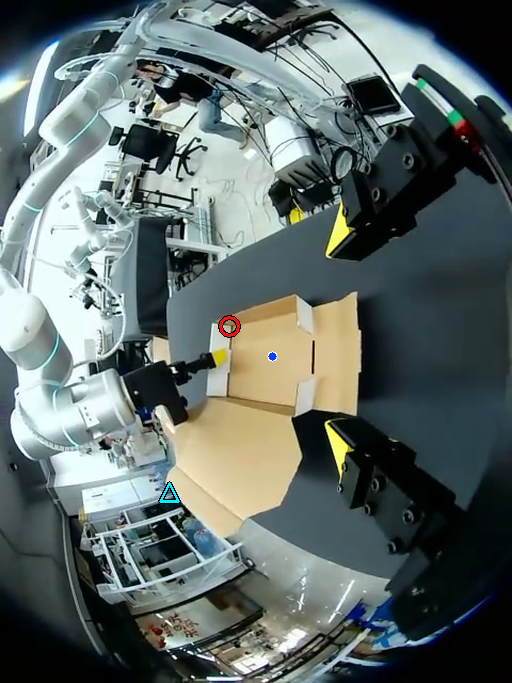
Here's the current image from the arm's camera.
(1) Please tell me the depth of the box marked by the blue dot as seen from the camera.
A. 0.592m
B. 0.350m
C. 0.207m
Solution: B
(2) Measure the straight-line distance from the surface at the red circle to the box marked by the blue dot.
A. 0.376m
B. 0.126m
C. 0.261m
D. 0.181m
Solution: B
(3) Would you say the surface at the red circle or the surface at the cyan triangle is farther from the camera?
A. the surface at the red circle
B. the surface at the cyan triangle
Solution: B
